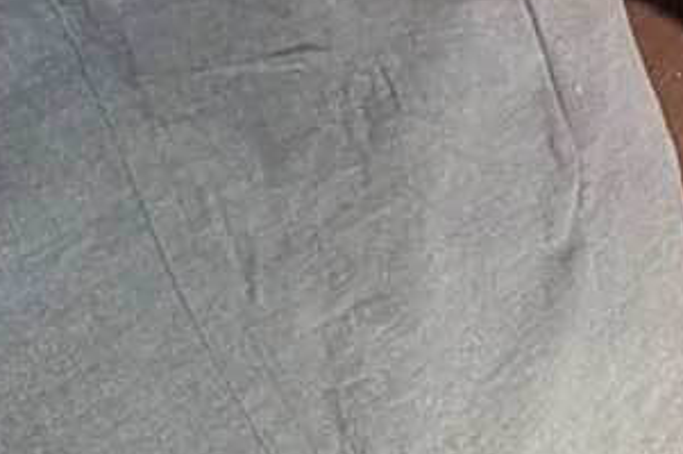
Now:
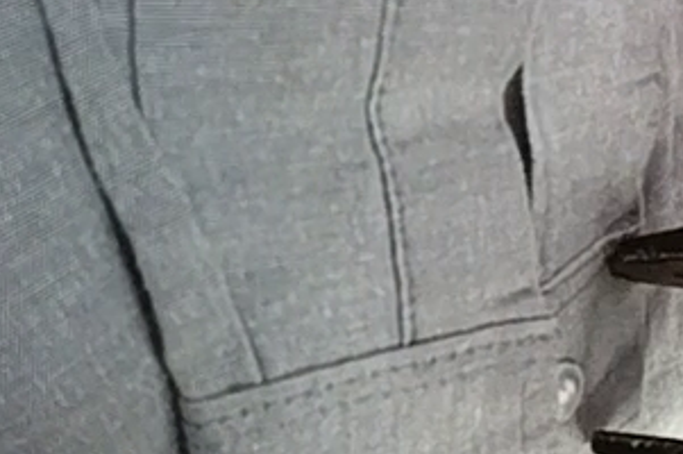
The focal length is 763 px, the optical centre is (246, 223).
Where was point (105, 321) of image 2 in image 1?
out of view
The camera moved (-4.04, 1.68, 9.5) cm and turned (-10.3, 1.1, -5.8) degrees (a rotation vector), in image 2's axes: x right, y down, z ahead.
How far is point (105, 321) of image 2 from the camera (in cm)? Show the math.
In image 1: out of view, so can't triangulate
Estimated depth ~ 9.0 cm
